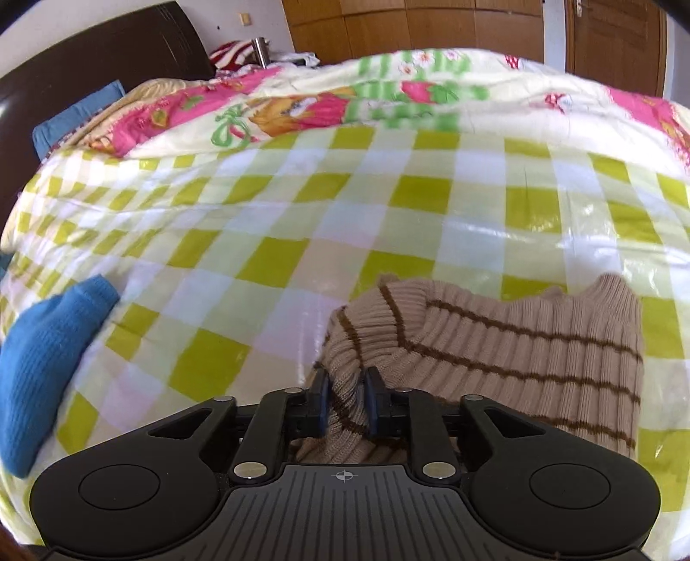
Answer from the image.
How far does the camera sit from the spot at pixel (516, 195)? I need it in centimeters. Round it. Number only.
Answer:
27
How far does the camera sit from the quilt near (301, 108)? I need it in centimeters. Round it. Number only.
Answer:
49
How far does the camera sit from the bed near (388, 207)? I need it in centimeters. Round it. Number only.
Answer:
30
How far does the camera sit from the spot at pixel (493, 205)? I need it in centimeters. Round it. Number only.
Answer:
27
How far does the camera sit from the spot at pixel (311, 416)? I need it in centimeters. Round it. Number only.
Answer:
9
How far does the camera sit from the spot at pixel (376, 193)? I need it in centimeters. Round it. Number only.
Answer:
32
